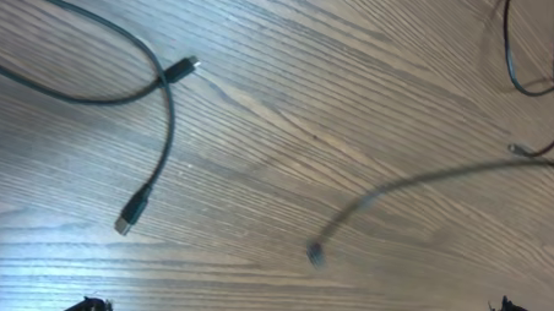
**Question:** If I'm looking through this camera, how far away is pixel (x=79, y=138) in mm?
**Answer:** 338 millimeters

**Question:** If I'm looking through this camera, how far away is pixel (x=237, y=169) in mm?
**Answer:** 400 millimeters

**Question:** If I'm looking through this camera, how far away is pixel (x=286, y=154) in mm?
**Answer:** 416 millimeters

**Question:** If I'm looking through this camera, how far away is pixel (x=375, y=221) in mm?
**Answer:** 492 millimeters

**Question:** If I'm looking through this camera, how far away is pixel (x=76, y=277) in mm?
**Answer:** 369 millimeters

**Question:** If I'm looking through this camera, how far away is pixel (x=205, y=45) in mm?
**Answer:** 356 millimeters

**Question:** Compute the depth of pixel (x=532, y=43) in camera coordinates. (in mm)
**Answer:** 511 millimeters

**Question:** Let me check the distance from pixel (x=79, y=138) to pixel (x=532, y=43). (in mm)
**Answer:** 547 millimeters

